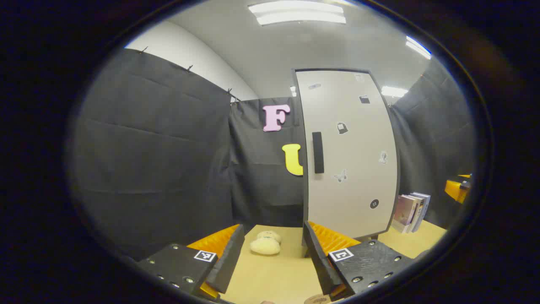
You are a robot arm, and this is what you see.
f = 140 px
What's the camera depth reading for the spot at x=259, y=170?
115.1 cm
What's the camera depth reading for the spot at x=372, y=199?
35.6 cm
What's the camera depth reading for the spot at x=255, y=183?
112.0 cm
